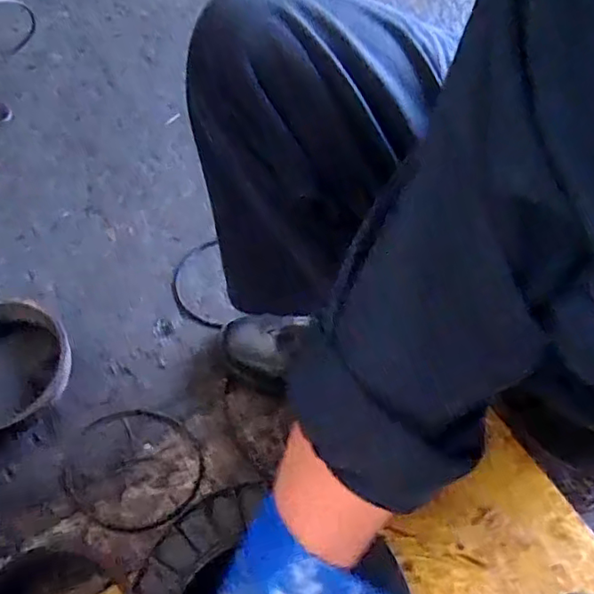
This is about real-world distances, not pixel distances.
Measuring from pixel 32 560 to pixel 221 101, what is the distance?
1.744ft

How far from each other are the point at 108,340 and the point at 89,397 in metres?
0.078

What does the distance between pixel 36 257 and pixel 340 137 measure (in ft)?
1.946

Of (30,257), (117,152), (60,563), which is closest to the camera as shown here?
(60,563)

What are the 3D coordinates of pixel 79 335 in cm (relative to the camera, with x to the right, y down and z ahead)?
(-29.2, 5.1, 74.7)

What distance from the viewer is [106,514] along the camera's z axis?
0.648 meters

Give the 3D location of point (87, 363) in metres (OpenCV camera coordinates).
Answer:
(-0.275, 0.086, 0.733)

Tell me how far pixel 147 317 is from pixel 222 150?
409 millimetres

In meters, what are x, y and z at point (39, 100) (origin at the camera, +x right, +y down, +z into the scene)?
(-0.465, -0.353, 0.985)

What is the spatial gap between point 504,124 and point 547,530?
1.928 feet

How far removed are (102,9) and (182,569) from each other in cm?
103.5

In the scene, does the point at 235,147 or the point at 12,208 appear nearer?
the point at 235,147

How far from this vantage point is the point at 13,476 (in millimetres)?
664

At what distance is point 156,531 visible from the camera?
0.639 meters

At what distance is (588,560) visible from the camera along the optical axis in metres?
0.619

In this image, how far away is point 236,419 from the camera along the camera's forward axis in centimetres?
70.3

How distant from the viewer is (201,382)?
72.4 cm

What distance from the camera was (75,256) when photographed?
82.7cm

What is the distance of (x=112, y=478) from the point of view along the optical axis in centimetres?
66.7

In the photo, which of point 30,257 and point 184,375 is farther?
point 30,257

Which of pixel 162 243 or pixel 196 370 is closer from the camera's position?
pixel 196 370

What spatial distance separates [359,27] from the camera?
1.324 ft

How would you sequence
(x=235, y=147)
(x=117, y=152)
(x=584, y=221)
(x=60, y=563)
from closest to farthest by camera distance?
(x=584, y=221), (x=235, y=147), (x=60, y=563), (x=117, y=152)
